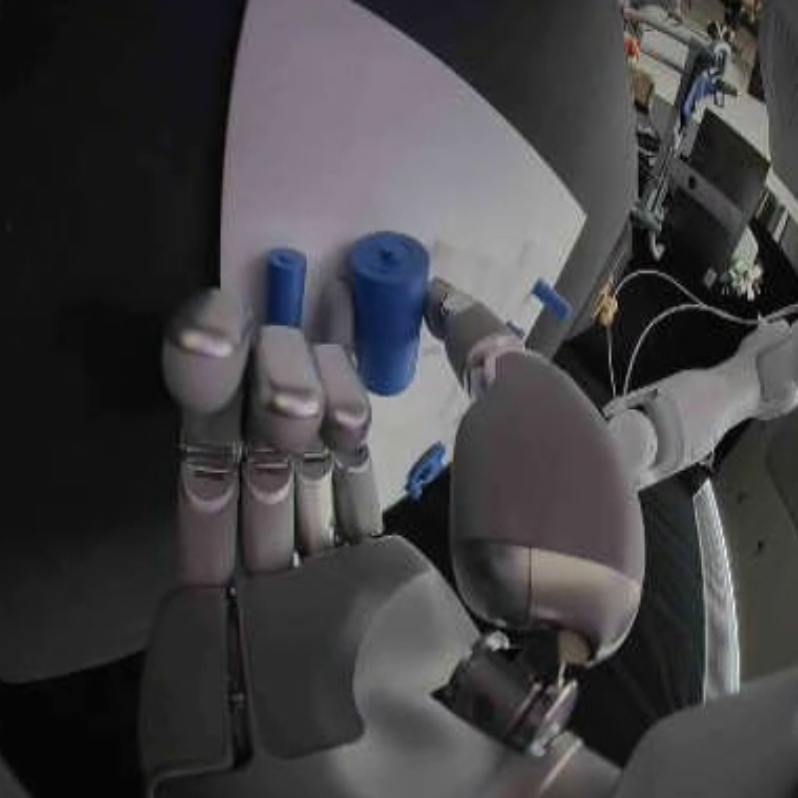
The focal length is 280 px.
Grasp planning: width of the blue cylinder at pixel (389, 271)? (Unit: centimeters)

2.7 centimeters

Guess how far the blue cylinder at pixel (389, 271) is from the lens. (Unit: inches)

4.2 inches

